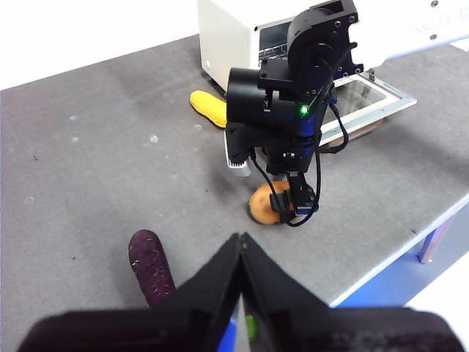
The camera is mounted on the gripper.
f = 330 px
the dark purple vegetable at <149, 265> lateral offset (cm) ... left: 11.5
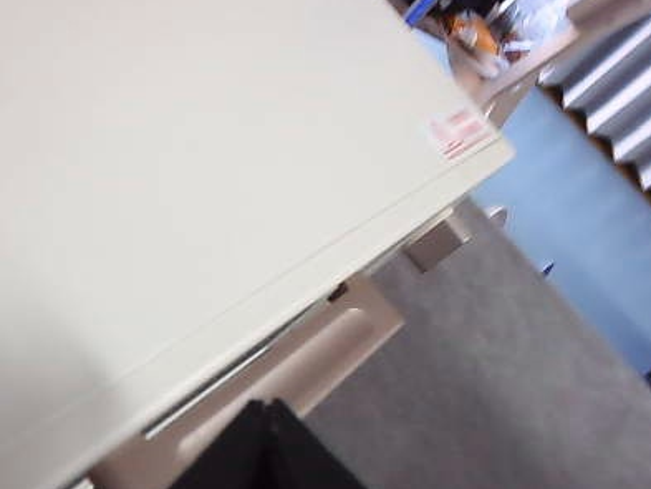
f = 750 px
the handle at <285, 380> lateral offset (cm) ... right: 0.6
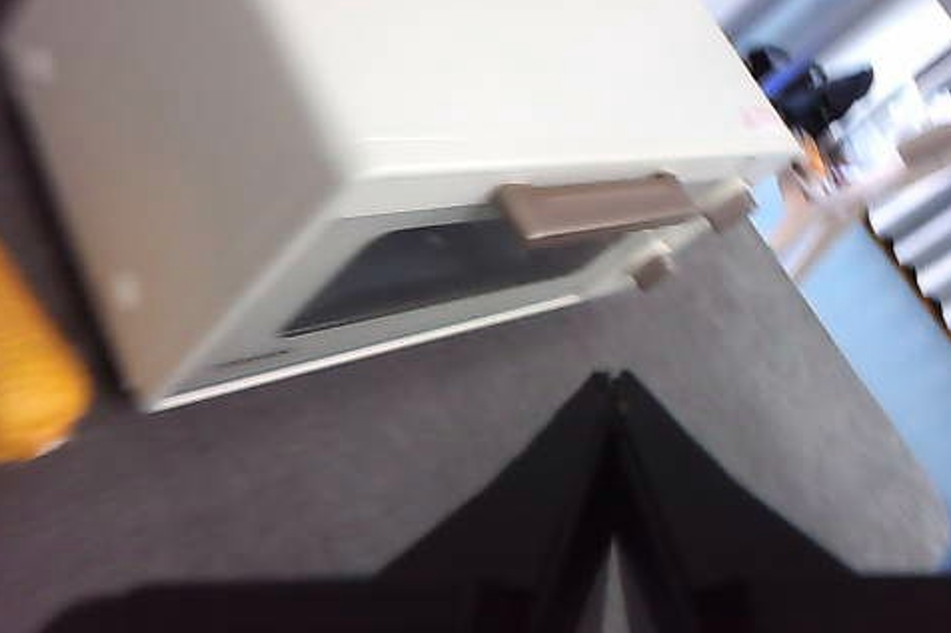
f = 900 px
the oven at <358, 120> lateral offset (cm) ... left: 8.8
